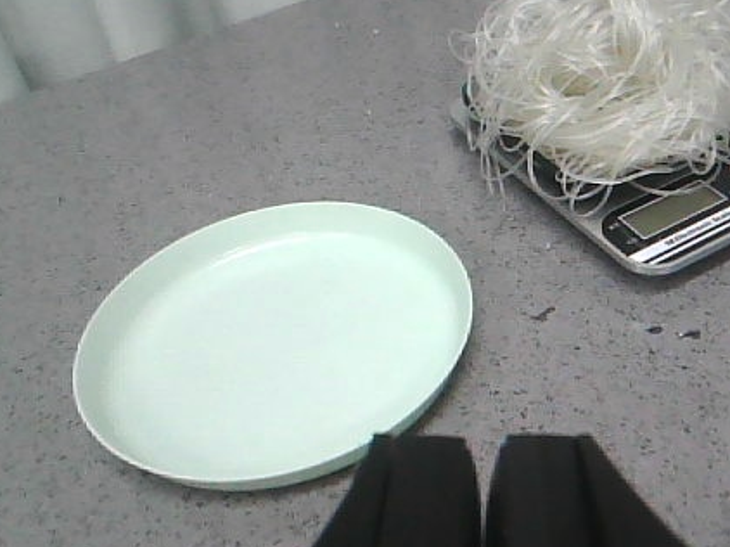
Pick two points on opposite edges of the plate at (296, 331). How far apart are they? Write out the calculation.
Real size ≈ 18.2 cm
Opposite edges: (79, 412), (468, 282)
Apparent size = √((468 - 79)² + (412 - 282)²) = 410 px
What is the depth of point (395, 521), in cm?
9.3
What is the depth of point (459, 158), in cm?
53.2
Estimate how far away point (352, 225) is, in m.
0.47
